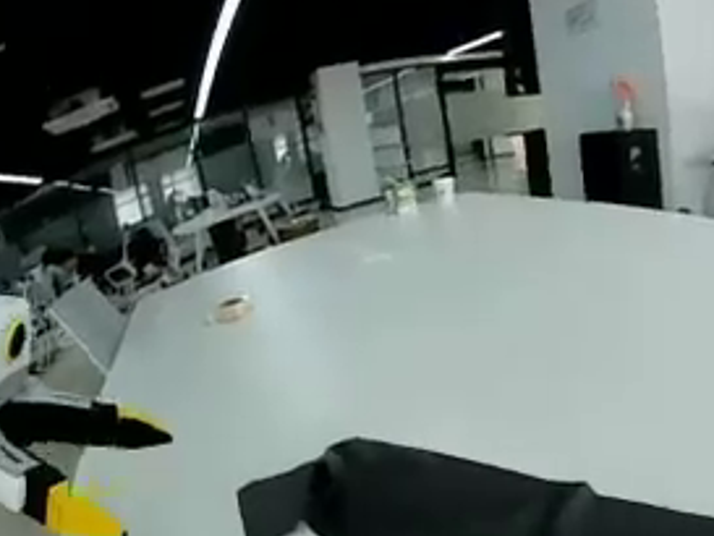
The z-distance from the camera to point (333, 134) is 621.3 cm.
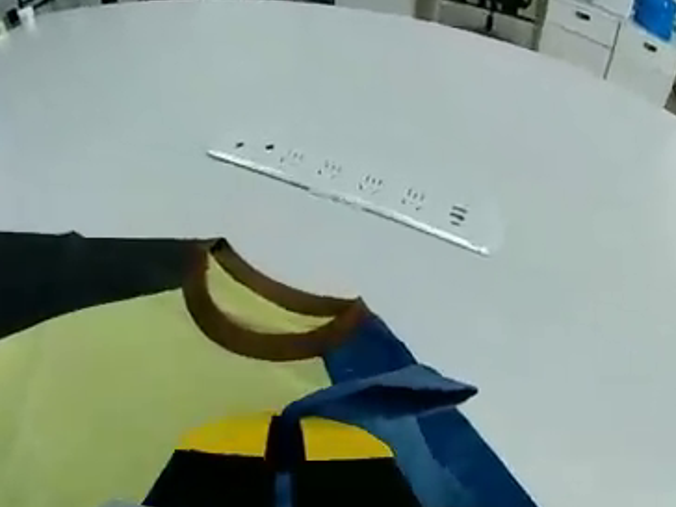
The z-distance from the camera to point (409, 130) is 42.3 cm.
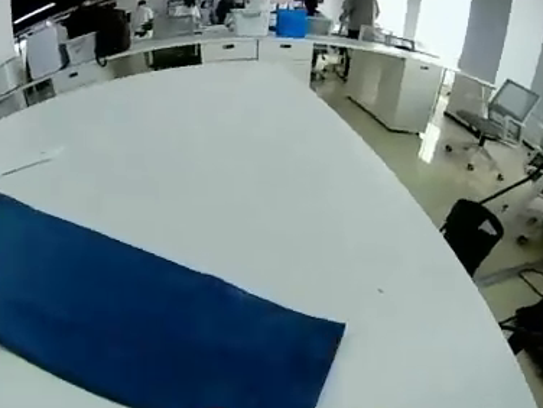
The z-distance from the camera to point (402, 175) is 199.8 cm.
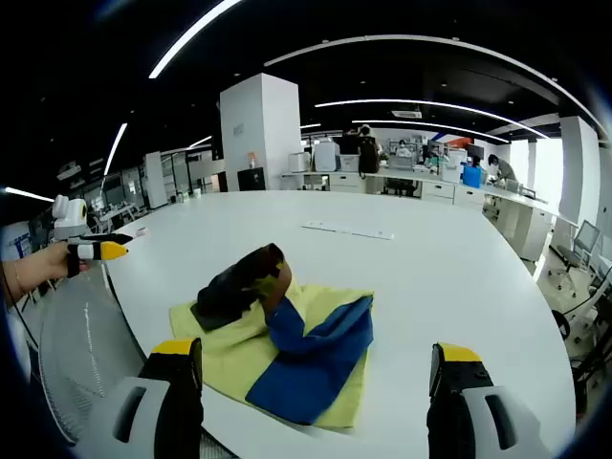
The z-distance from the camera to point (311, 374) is 21.0 cm.
